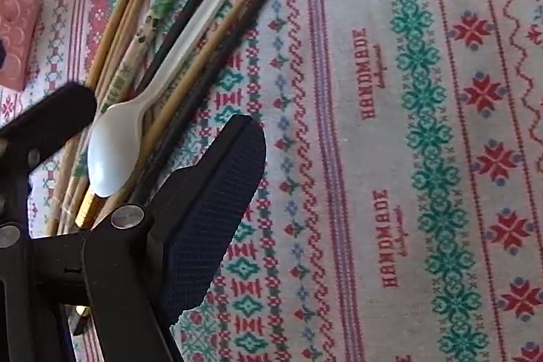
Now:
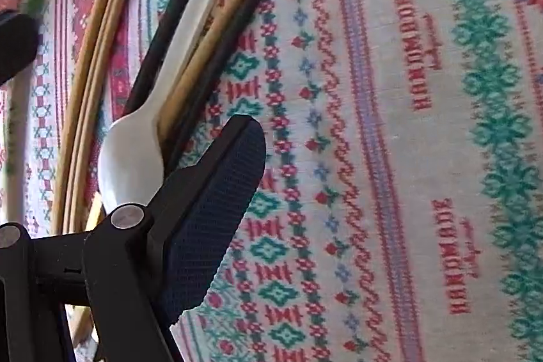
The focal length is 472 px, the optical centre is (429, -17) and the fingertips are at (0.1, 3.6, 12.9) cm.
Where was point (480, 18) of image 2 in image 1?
[418, 49]
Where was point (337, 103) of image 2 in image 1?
[302, 111]
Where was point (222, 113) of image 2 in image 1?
[211, 117]
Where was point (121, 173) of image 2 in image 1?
[109, 148]
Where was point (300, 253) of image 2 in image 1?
[264, 233]
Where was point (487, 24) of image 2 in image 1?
[423, 54]
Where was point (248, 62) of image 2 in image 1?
[234, 77]
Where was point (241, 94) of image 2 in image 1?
[227, 102]
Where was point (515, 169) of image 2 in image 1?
[438, 168]
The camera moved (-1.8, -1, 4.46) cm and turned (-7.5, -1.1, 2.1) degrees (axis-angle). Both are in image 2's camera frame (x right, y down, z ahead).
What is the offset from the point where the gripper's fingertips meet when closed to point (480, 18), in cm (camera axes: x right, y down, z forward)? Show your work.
Match in image 1: (418, 49)
Lens distortion: small
Without the rotation = (418, 49) rotated by (7.5, 1.1, -2.1) degrees = (428, -13)
Parallax in x = 428 − 480 = -52 px
Pixels from centre = 428 − 429 = -1 px
Depth = (focal length × move right − pixels from centre × move ahead) ÷ parallax = (472 × (-1.8) − (-1) × 4.46) ÷ (-52) = (-849.6 − (-4.46)) ÷ (-52) = -845.14 ÷ (-52) = 16.3 cm
Right of the camera = (x − centre x) × depth ÷ focal length = (480 − 429) × 16.3 ÷ 472 = 1.8 cm
Down from the camera = (y − centre y) × depth ÷ focal length = (18 − (-17)) × 16.3 ÷ 472 = 1.2 cm
Offset = (right, down, depth) − fingertips = (1.8, 1.2, 16.3) − (0.1, 3.6, 12.9) = (1.7, -2.4, 3.4) cm
Between the fingers? no
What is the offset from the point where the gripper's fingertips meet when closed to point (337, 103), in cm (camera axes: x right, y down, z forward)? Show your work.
Match in image 1: (302, 111)
Lens distortion: too large to triangulate
Depth by eye ≈ 16.1 cm
Right of the camera = (x − centre x) × depth ÷ focal length = (337 − 429) × 16.1 ÷ 472 = -3.1 cm
Down from the camera = (y − centre y) × depth ÷ focal length = (103 − (-17)) × 16.1 ÷ 472 = 4.1 cm
Offset = (right, down, depth) − fingertips = (-3.1, 4.1, 16.1) − (0.1, 3.6, 12.9) = (-3.2, 0.5, 3.2) cm
Between the fingers? no
